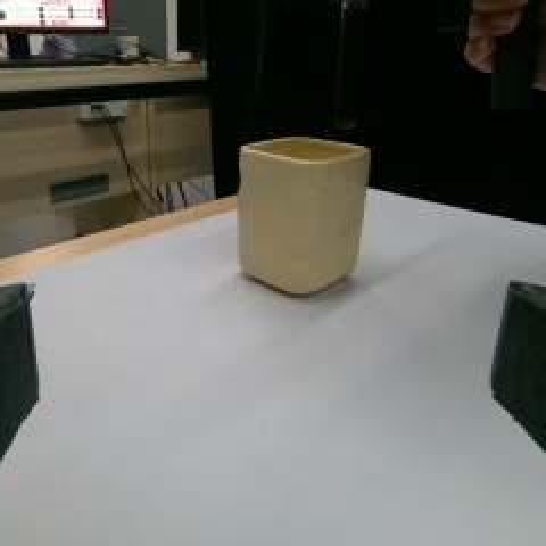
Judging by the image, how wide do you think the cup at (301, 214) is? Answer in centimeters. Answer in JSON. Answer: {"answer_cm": 9.9}
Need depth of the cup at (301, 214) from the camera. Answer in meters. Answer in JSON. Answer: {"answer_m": 0.361}
